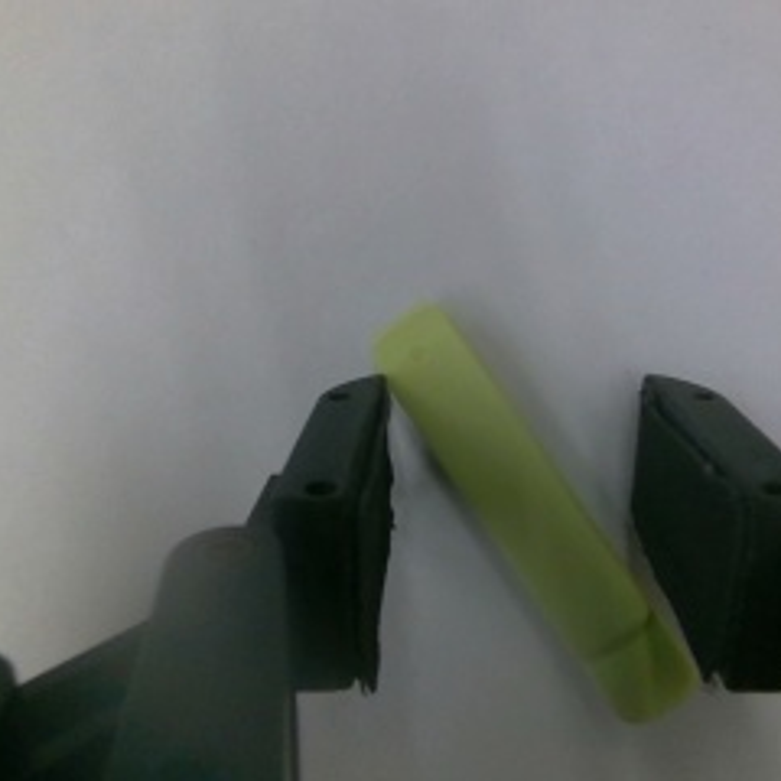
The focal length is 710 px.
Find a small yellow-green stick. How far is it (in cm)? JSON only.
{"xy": [541, 528], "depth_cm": 10.3}
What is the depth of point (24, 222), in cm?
12.6
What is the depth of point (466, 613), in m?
0.114
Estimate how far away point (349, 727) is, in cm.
11.6
